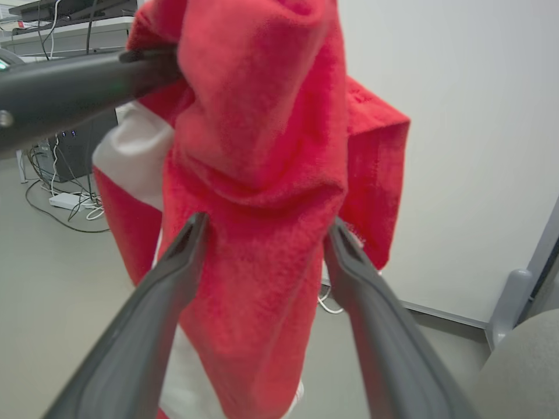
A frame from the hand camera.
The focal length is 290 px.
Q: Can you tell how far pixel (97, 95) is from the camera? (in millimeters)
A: 79 millimeters.
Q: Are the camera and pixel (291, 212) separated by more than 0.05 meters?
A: Yes.
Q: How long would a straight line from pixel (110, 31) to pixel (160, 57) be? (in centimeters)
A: 105.6 centimeters.
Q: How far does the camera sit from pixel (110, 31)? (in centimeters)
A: 86.2 centimeters.
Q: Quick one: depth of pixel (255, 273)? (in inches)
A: 3.6 inches.
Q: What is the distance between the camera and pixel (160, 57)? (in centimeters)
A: 9.0 centimeters.
